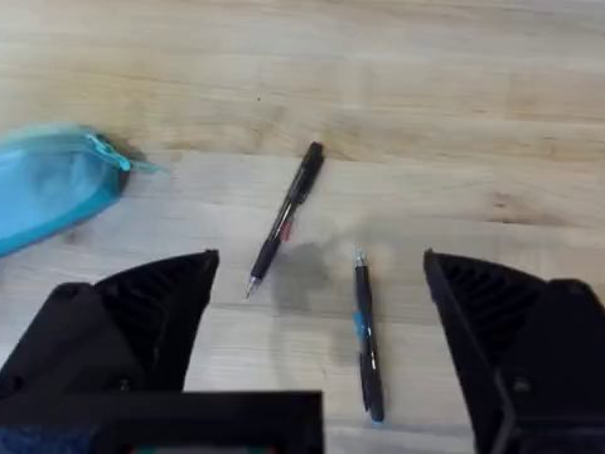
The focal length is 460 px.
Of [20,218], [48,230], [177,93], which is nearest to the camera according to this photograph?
[20,218]

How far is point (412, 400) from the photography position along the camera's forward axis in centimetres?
38.6

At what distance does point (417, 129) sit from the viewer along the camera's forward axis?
1.316 feet

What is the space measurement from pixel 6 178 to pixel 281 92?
8.79 inches

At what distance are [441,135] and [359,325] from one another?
179 millimetres

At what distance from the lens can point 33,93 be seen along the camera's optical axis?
0.429 meters

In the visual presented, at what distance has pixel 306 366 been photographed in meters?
0.394

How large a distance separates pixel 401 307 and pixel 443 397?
0.082 m

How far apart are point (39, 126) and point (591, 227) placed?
1.624 ft

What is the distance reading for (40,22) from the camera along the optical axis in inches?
17.06

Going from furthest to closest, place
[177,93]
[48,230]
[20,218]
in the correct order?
1. [177,93]
2. [48,230]
3. [20,218]

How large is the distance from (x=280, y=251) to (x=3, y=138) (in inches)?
10.80

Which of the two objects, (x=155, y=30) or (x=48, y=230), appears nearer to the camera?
(x=48, y=230)

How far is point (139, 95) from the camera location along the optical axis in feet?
1.382

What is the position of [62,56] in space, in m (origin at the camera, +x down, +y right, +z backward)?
(-0.158, -0.221, -0.429)

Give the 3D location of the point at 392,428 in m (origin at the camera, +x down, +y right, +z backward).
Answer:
(0.168, 0.075, -0.386)

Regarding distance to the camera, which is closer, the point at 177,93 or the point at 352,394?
the point at 352,394

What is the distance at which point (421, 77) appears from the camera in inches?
15.91

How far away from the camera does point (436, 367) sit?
386 mm

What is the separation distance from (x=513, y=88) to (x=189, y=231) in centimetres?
31.1

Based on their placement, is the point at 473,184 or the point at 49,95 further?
the point at 49,95

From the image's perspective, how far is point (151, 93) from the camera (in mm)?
421

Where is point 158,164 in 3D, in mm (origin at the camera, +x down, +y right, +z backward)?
(-56, -128, -415)
